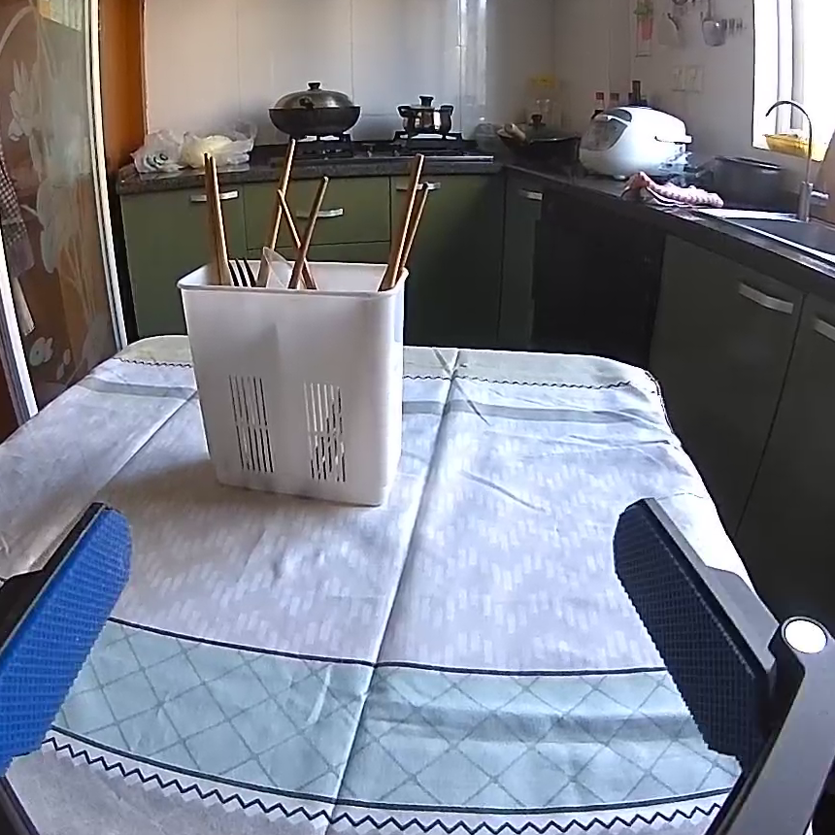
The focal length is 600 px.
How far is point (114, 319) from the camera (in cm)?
176.3
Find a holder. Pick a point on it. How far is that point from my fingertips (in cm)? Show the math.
Where the fingertips would meet: at (370, 513), depth ≈ 12.9 cm
Holder: at (298, 378), depth ≈ 37.6 cm
Ahead = object depth − fingertip depth = 37.6 − 12.9 = 24.7 cm
Right of the fingertips ≈ -4.3 cm
Down from the fingertips ≈ -1.8 cm
Straight-line distance = √(ahead² + right² + down²) = √(24.7² + (-4.3)² + (-1.8)²) = 25.1 cm
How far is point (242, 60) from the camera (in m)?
2.11
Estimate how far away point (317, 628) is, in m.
0.31
